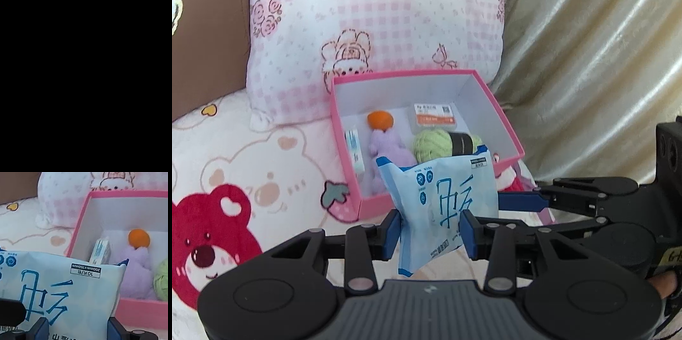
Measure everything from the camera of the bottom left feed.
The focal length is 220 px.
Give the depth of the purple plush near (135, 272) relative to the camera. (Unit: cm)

35.3cm

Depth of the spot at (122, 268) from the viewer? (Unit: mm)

146mm

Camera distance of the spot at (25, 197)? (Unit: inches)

22.9in

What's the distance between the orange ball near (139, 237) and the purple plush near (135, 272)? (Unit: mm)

74mm

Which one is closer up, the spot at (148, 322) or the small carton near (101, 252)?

The spot at (148, 322)

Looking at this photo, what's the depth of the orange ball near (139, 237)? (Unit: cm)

39.4cm

